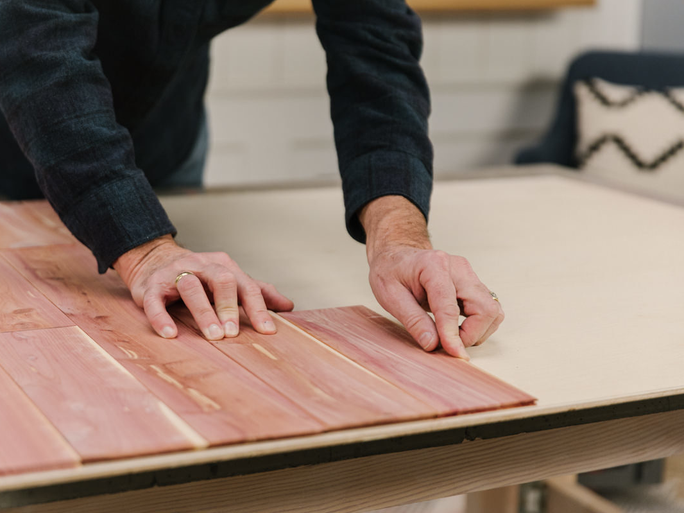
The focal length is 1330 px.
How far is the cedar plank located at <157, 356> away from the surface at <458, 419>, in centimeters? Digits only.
28.3
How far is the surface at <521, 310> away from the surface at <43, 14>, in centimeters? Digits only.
57.9
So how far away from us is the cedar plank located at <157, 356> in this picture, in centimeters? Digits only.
119.5
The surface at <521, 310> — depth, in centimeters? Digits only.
136.9
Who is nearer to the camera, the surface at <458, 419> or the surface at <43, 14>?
surface at <458, 419>
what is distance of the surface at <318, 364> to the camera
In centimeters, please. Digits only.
118.7
